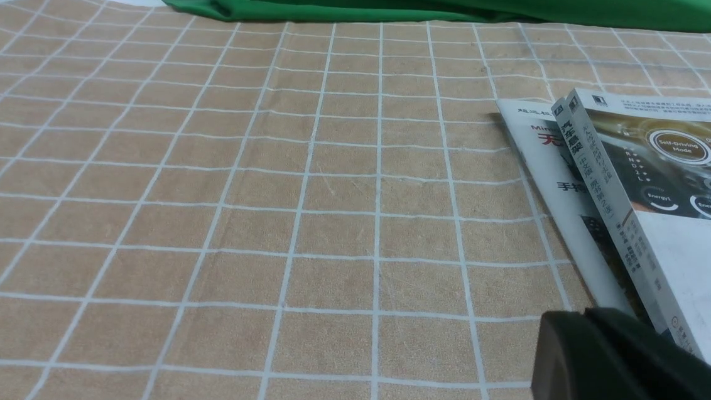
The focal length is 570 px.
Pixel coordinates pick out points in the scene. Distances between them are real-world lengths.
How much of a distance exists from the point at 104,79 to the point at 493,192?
35.3cm

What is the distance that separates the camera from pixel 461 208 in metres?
0.36

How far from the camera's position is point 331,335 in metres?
0.28

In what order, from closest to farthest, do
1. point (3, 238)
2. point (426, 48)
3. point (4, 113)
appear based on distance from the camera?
point (3, 238)
point (4, 113)
point (426, 48)

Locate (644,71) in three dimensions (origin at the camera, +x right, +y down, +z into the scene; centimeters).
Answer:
(25.9, -11.5, 50.7)

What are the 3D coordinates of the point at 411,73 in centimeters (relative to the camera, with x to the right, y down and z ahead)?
(5.0, -11.4, 51.3)

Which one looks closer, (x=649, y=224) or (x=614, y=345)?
(x=614, y=345)

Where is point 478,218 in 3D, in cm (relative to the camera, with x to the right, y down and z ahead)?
(7.7, 1.2, 35.2)

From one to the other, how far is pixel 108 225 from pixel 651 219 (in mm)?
314

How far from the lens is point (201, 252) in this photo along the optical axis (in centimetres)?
33.2

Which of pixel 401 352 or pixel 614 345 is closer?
pixel 614 345

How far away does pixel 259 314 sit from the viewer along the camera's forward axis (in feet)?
0.96

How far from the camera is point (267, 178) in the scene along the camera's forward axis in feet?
1.27

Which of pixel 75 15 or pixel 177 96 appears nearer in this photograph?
pixel 177 96

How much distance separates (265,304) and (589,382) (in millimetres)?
227

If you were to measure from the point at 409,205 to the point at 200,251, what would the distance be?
0.431 feet

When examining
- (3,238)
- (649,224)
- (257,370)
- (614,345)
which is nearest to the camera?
(614,345)

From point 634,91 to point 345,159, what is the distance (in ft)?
0.85

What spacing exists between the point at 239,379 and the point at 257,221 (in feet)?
0.37

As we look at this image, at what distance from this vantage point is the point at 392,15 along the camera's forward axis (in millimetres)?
608

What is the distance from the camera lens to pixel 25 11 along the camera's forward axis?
0.61 metres

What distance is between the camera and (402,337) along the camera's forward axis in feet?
0.92

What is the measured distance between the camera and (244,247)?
1.096 ft
